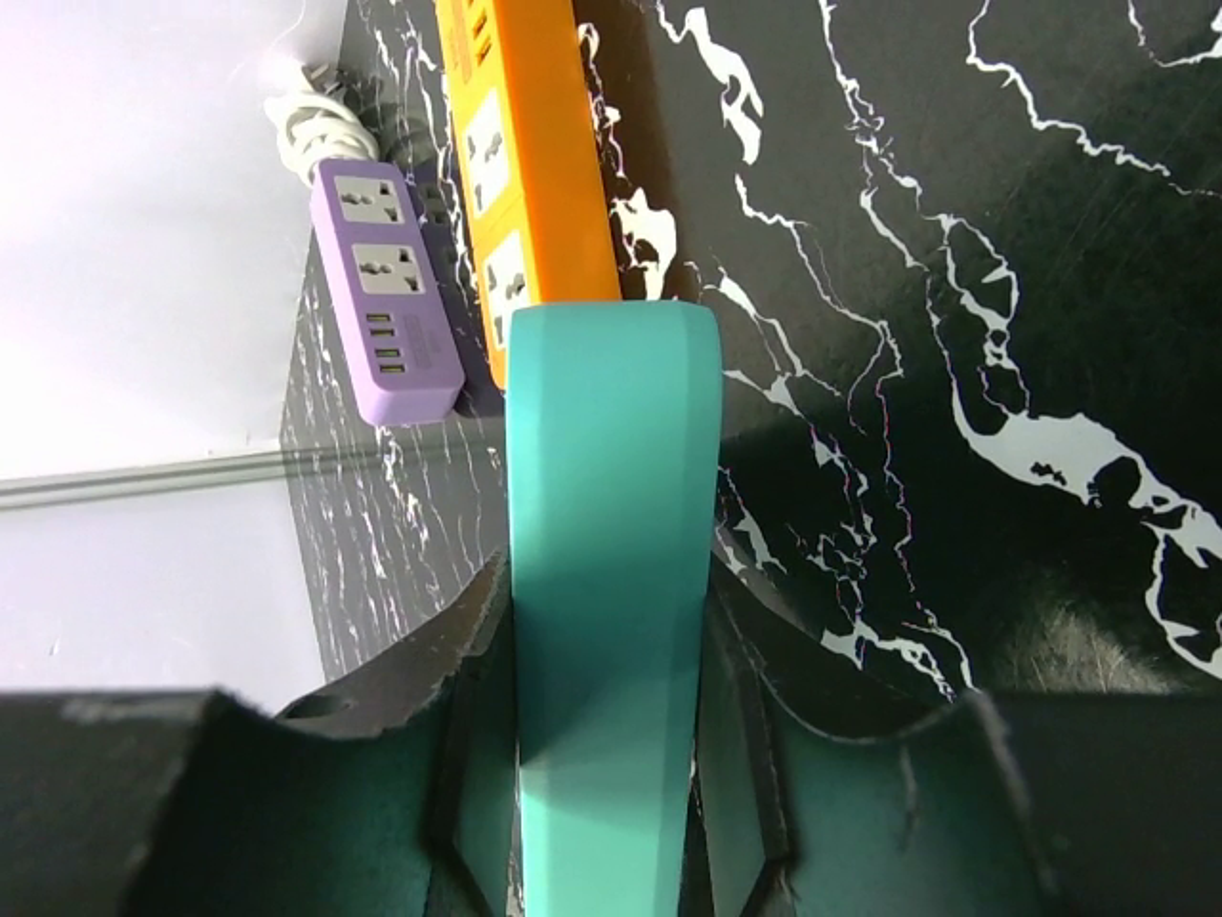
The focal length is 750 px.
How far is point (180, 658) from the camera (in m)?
0.903
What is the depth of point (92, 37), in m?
0.467
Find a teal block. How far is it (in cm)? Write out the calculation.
Location: (613, 400)
Endpoints: (514, 608), (701, 608)
Size in the image = 701 - 514 = 187 px
Physical size: about 2.8 cm
Distance = focal length * physical size / size in the image = 750 * 2.8 / 187 = 11.2 cm
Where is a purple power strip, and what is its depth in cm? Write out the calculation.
Location: (401, 352)
Endpoints: (333, 301), (434, 277)
Size in the image = sqrt((434 - 333)^2 + (301 - 277)^2) = 104 px
Physical size: about 5.4 cm
Distance = focal length * physical size / size in the image = 750 * 5.4 / 104 = 38.9 cm
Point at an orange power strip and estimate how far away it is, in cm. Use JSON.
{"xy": [520, 104], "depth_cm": 24.3}
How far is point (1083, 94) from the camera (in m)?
0.125
